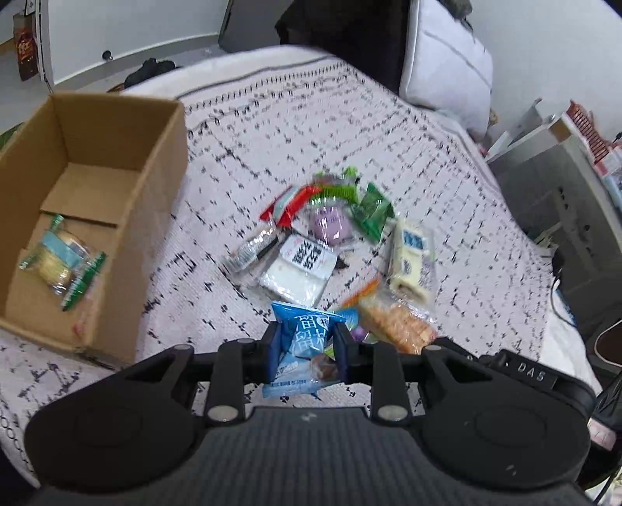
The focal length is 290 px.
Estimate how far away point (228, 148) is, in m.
0.294
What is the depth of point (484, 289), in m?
0.332
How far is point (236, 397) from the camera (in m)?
0.067
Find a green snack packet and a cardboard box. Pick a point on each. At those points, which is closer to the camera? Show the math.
Green snack packet: pixel (370, 215), depth ≈ 29.5 cm
Cardboard box: pixel (104, 162), depth ≈ 22.7 cm
Depths: 22.7 < 29.5
Closer: cardboard box
